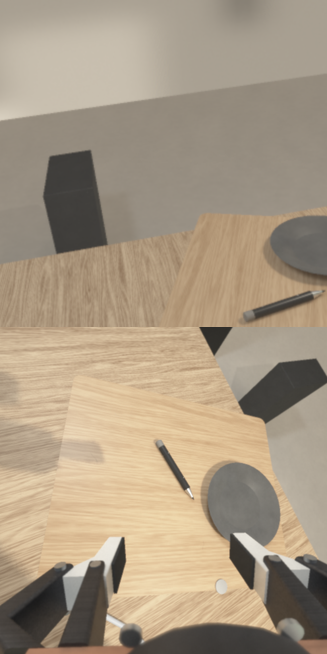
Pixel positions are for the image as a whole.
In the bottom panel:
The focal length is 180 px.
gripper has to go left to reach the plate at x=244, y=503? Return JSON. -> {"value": false}
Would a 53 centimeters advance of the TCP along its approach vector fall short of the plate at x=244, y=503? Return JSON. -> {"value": false}
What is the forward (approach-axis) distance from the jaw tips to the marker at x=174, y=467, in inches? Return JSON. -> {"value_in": 10.0}
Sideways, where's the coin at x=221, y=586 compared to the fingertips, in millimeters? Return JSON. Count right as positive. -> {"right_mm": 105}
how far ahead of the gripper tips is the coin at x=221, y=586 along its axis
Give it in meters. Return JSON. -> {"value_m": 0.193}
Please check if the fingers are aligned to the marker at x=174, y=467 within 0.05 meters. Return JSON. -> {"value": true}
